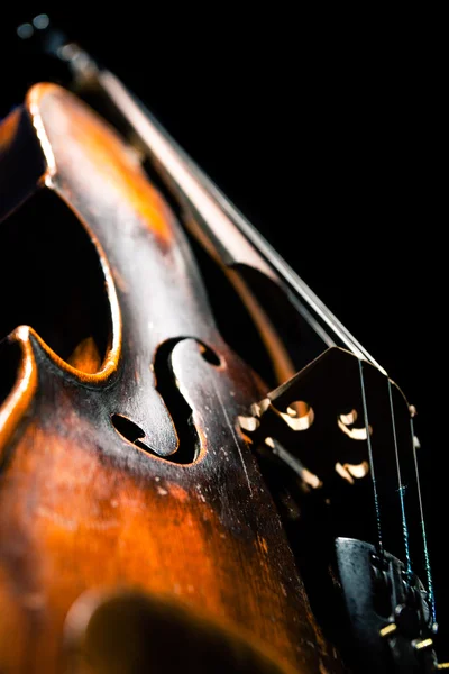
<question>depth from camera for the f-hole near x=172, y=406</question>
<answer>19.8 cm or so.</answer>
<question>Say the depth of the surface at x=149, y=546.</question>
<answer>It's 14.0 cm away.</answer>
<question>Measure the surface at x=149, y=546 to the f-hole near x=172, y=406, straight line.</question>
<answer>Best guess: 6.3 cm.</answer>
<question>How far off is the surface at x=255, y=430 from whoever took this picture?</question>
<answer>The surface at x=255, y=430 sits about 20.9 cm away.</answer>
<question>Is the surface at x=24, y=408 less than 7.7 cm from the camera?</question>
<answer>No</answer>
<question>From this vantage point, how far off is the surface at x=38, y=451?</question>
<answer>Looks like 13.9 cm.</answer>
